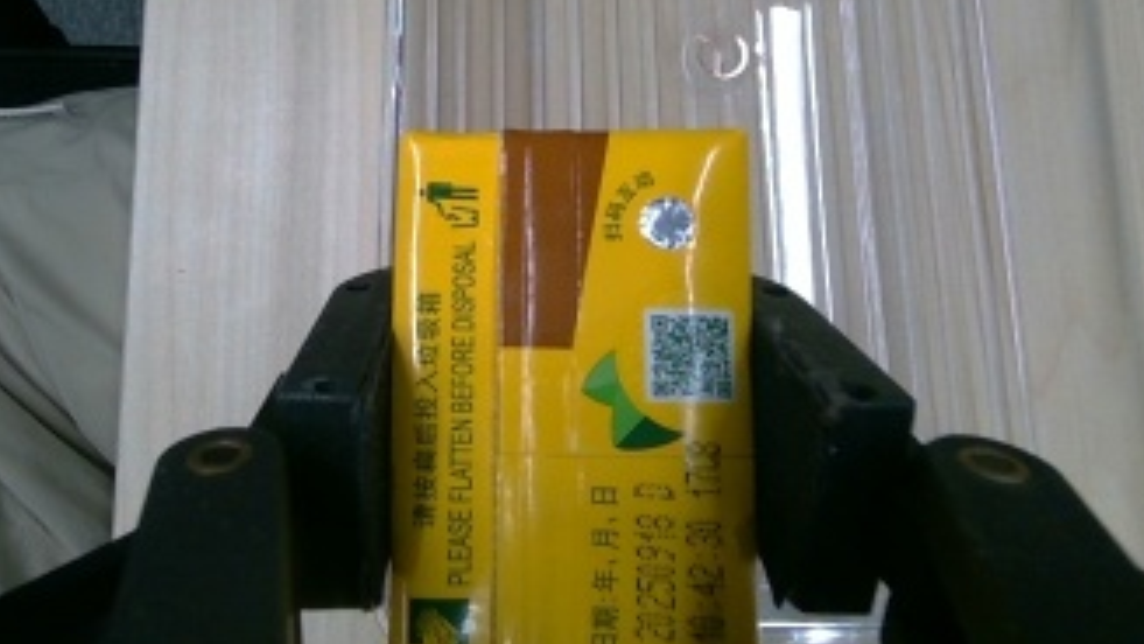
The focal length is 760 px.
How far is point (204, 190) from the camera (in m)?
0.200
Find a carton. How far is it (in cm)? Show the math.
Location: (575, 376)
Endpoints: (393, 409), (750, 409)
Span in pixels = 750 - 393 = 357 px
True span ≈ 3.3 cm
Distance from the camera = focal length * true span / span in pixels = 760 * 3.3 / 357 = 7.0 cm
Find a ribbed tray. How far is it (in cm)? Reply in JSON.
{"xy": [876, 113], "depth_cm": 20.5}
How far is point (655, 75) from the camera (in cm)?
20.7
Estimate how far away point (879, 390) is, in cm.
6.5
